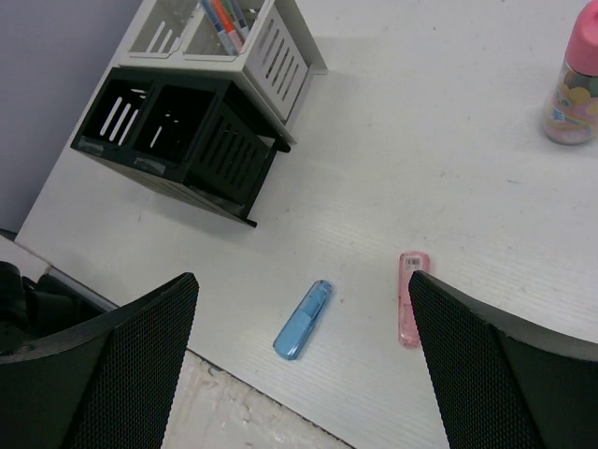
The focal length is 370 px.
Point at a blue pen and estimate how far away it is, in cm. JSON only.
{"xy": [222, 36], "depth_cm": 39.2}
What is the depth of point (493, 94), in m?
0.37
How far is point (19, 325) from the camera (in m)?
0.41
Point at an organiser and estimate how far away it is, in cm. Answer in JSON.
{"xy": [159, 133], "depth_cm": 39.2}
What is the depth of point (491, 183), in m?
0.34
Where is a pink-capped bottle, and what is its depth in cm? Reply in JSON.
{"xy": [570, 117], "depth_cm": 29.4}
